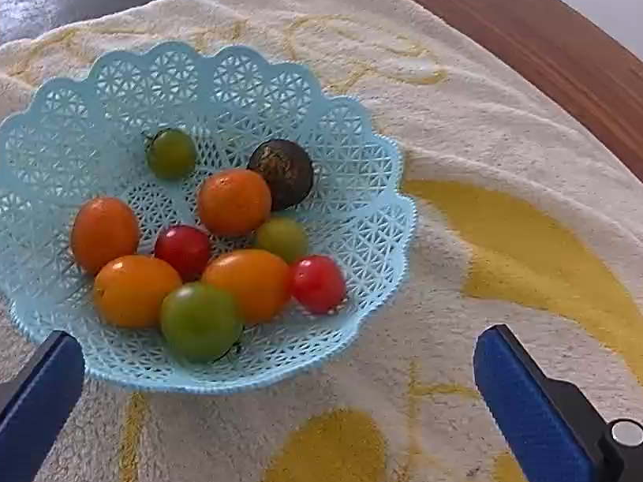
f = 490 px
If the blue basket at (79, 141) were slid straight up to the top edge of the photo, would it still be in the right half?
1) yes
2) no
2

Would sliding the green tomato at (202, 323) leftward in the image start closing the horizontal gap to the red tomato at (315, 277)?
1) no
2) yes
1

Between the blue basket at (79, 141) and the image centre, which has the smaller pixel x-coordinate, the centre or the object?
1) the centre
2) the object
2

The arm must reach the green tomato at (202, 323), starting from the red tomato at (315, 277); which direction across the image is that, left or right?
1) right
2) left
2

